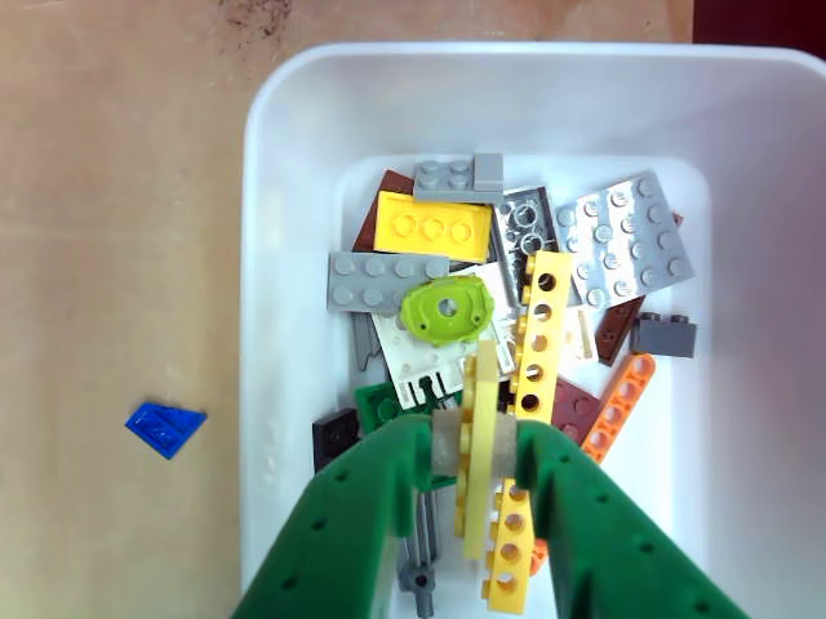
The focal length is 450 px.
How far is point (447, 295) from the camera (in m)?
0.20
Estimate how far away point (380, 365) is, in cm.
21.5
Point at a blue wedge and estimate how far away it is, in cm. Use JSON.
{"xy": [167, 428], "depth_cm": 23.8}
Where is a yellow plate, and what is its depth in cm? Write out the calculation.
Pixel: (431, 228)
Endpoints: (374, 220), (490, 234)
Span in the image = sqrt((490 - 374)**2 + (234 - 220)**2) = 117 px
Actual span ~ 5.4 cm
Distance from the camera = focal length * actual span / span in the image = 450 * 5.4 / 117 = 20.8 cm
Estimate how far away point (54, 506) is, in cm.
24.8
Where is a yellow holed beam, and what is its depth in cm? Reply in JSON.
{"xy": [540, 350], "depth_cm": 19.8}
